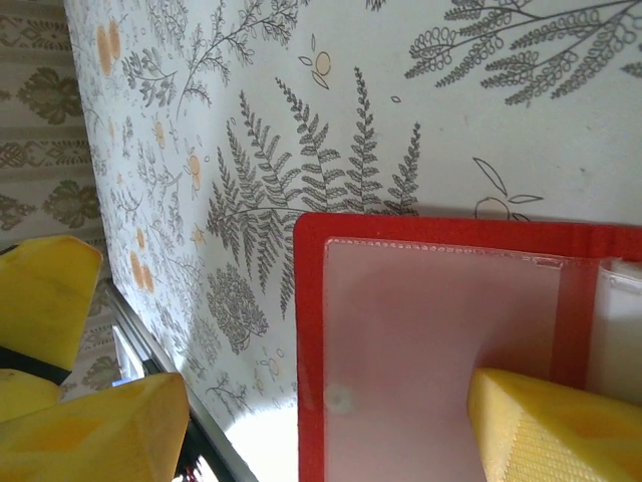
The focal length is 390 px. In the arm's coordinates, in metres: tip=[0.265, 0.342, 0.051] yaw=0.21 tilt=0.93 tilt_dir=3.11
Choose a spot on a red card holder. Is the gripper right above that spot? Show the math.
Red card holder: at (411, 301)
Where the gripper would land: (400, 354)
Error right in the picture ≈ 0.002 m
Error up in the picture ≈ 0.016 m
Picture right, in the arm's axes = (cos(yaw), sin(yaw)) = (cos(0.21), sin(0.21)) = (0.978, 0.208)
Picture up, in the arm's axes = (-sin(yaw), cos(yaw)) = (-0.208, 0.978)
Move = error right × picture right + error up × picture up = 0.002 × (0.978, 0.208) + 0.016 × (-0.208, 0.978) = (-0.001, 0.016) m
Target = tip + move = (0.265, 0.342) + (-0.001, 0.016) = (0.264, 0.358) m
Distance to move = √((-0.001)² + 0.016²) = 0.016 m
Lined up (within 0.02 m)? 0.016 < 0.02, so yes
